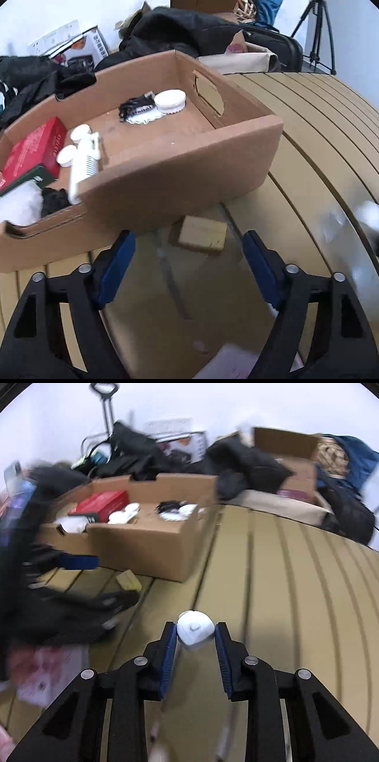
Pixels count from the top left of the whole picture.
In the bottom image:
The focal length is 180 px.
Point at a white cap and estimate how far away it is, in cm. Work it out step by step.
Pixel: (195, 631)
Edge pixels: (184, 611), (202, 642)
Size in the image = √((202 - 184)² + (642 - 611)²) = 36 px
True size ≈ 2.5 cm
Depth = focal length · true size / size in the image = 180 · 2.5 / 36 = 12.5 cm
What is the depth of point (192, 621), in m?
0.122
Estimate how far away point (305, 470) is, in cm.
38.9
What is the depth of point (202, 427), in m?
0.620
